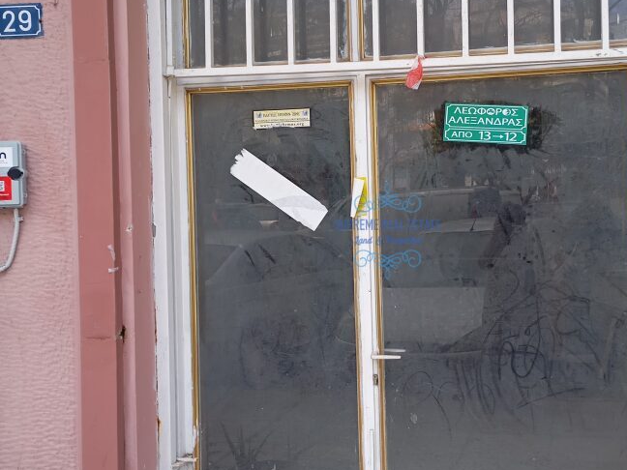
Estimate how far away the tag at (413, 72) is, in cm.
305.0
